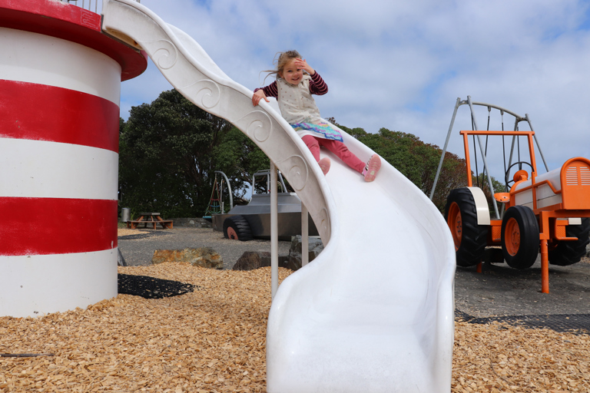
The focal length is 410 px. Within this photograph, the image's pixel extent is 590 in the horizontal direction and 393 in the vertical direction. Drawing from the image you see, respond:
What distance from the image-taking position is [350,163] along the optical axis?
342 cm

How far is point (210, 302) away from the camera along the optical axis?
12.3 feet

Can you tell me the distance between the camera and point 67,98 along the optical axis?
10.6ft

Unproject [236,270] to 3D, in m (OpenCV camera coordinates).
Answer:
(-0.83, 1.06, 5.82)

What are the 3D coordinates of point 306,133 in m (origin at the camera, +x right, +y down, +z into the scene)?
(0.09, -0.53, 3.42)

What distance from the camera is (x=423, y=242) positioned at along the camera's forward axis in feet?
8.63

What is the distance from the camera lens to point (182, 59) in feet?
10.6

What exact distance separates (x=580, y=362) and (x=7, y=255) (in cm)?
395

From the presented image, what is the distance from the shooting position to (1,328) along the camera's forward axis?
9.41ft

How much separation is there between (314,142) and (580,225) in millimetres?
4106

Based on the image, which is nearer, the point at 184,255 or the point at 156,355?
the point at 156,355

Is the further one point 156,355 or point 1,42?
point 1,42

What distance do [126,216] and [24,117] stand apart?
14.6 metres

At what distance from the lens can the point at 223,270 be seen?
573cm

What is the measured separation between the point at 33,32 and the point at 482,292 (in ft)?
16.6

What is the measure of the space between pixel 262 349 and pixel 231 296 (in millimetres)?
1561

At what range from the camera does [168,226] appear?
52.4 feet

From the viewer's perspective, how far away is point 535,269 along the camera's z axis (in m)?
6.18

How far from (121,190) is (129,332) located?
18.6 meters

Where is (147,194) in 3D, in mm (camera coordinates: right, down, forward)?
(-6938, -90, 19031)

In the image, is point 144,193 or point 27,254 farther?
point 144,193

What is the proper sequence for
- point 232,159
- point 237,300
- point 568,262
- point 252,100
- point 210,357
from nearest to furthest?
point 210,357
point 252,100
point 237,300
point 568,262
point 232,159

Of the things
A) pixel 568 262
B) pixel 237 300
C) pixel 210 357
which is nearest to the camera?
pixel 210 357
